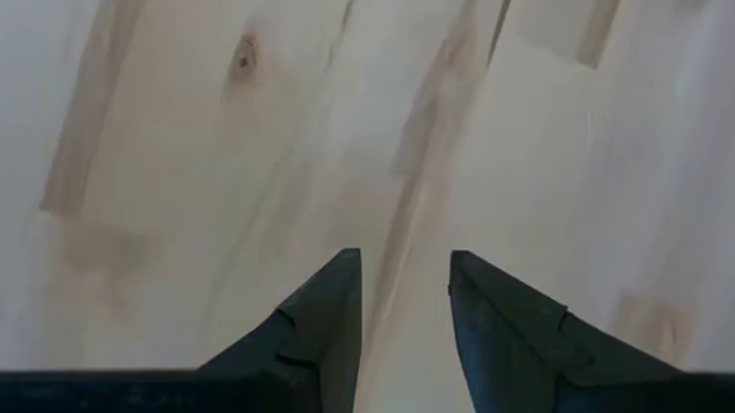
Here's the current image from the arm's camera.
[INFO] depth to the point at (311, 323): 0.071 meters
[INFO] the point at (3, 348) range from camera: 0.158 meters
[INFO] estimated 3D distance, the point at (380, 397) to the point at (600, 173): 0.125 meters
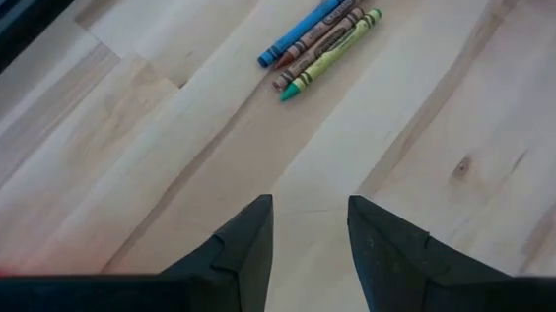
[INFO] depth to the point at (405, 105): 0.215 meters
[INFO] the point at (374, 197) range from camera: 0.207 meters
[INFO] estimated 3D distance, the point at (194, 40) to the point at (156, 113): 0.056 meters
